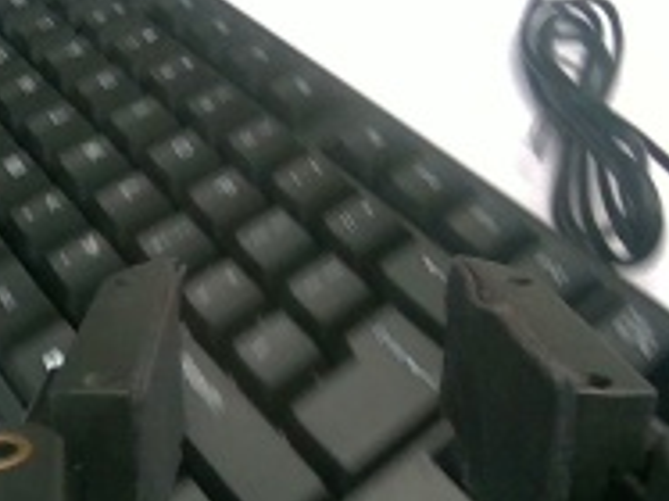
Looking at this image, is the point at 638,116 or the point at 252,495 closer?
the point at 252,495

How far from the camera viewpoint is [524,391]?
8.1cm

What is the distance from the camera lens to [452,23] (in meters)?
0.282

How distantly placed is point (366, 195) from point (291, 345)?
4.8cm

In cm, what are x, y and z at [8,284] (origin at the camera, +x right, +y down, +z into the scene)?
(-7.5, 0.8, 17.2)

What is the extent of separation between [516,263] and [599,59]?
0.108 metres

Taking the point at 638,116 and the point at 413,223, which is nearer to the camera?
the point at 413,223

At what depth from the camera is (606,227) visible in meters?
0.213

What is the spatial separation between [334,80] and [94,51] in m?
0.073

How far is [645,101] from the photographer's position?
258 mm

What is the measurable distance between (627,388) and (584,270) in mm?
110

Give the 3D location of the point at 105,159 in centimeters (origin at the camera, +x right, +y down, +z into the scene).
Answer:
(-6.0, -2.4, 19.8)

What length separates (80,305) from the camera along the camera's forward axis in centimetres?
16.9

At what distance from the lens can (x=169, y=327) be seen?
0.087 meters

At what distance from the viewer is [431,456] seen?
0.503 ft

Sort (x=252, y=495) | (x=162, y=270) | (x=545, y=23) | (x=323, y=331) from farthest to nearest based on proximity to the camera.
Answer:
(x=545, y=23), (x=323, y=331), (x=252, y=495), (x=162, y=270)

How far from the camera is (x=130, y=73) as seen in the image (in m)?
0.226

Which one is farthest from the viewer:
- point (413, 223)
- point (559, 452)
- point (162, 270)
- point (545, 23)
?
point (545, 23)

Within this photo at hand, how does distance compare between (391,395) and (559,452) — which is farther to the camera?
(391,395)

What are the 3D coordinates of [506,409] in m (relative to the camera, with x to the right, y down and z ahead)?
(0.018, 0.017, 0.085)

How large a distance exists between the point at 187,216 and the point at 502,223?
0.075 m

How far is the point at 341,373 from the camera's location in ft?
0.523
